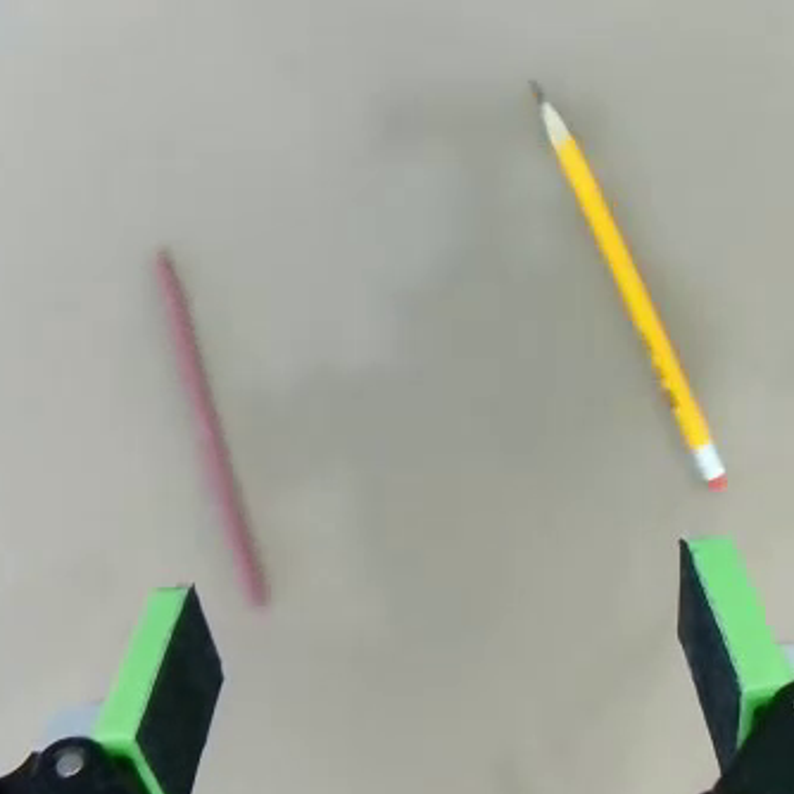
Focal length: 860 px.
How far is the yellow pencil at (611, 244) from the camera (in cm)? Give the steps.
True size ≈ 15.7 cm
Opposite edges: (544, 94), (721, 488)
Size in the image = sqrt((721 - 544)^2 + (488 - 94)^2) = 432 px
Depth = focal length * true size / size in the image = 860 * 15.7 / 432 = 31.3 cm
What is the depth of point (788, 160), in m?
0.29
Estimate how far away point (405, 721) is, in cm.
32.6
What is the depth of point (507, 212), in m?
0.30
